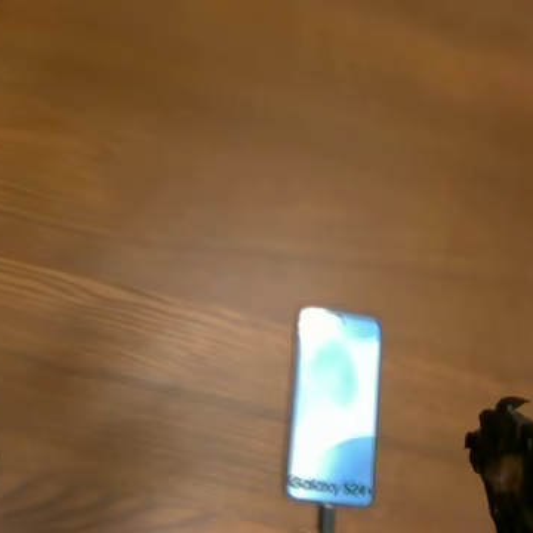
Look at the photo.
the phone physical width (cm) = 7.7
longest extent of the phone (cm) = 16.0
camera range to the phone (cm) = 41.0
